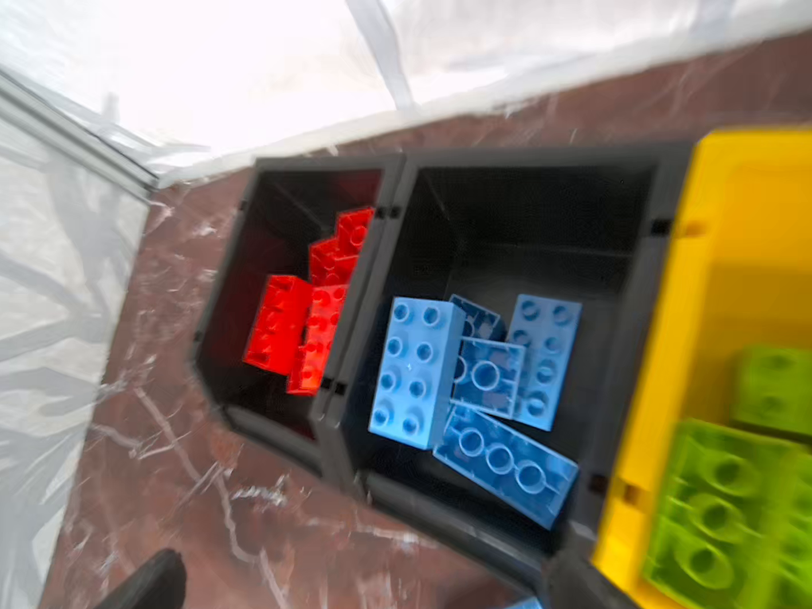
Is the flipped blue brick at (511, 464) in the direction the gripper goes when it moves left in the camera image?
=> No
If the flipped blue brick at (511, 464) is the target, is a rightward correction in the camera view the wrong move?
=> No
To hold on to the part of the outer black bin at (545, 223) with a single half-width crop, which side should I cut away, left or right?
=> Left
